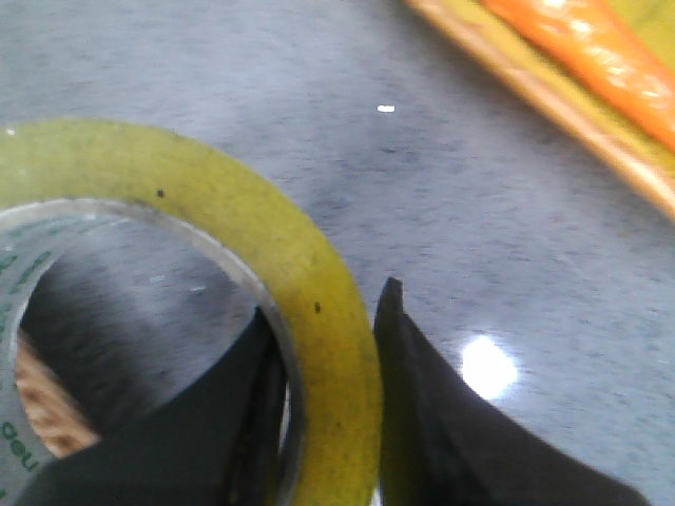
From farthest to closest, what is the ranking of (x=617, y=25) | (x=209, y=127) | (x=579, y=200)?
1. (x=209, y=127)
2. (x=579, y=200)
3. (x=617, y=25)

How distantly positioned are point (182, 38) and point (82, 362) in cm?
18.4

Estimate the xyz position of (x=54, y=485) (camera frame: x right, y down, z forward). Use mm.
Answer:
(-30, 27, 56)

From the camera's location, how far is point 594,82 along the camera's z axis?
24.5 cm

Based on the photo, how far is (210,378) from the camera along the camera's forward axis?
0.09 m

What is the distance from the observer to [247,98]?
0.938 ft

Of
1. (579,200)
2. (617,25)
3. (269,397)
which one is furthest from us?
(579,200)

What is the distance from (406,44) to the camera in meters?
0.28

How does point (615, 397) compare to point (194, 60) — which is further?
point (194, 60)

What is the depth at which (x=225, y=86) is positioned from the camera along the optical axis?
0.945ft

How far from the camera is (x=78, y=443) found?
19.6 centimetres

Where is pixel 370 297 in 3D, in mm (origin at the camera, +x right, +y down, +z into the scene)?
(16, 35, 262)

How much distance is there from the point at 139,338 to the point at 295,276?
7.90 inches

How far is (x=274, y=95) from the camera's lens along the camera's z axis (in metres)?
0.28

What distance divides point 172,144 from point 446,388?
0.07 meters

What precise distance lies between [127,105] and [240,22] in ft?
0.26

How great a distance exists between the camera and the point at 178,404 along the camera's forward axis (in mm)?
77

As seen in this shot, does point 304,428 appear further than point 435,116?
No

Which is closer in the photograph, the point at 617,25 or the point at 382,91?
the point at 617,25

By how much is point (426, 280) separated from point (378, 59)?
0.12 m

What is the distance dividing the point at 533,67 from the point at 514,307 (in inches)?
4.45

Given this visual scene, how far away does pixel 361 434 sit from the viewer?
98 mm

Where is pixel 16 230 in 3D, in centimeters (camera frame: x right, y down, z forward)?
(-6.2, 0.0, 10.1)
